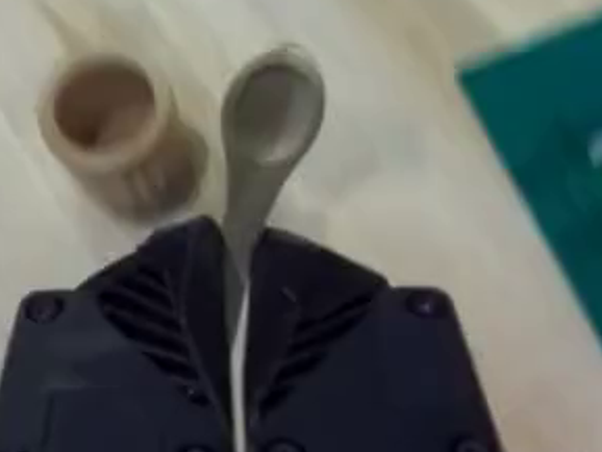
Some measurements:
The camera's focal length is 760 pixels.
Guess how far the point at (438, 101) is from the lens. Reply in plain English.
The distance between the lens and the point at (438, 101) is 38.4 centimeters.

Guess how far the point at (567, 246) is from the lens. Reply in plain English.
The distance between the lens and the point at (567, 246) is 36.4 centimeters.

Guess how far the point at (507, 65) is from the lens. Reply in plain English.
The distance between the lens and the point at (507, 65) is 38.8 centimeters.

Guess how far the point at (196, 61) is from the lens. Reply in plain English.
The distance between the lens and the point at (196, 61) is 38.7 centimeters.

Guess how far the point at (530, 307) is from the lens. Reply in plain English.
The distance between the lens and the point at (530, 307) is 35.8 centimeters.

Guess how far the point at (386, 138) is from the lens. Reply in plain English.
The distance between the lens and the point at (386, 138) is 37.8 centimeters.

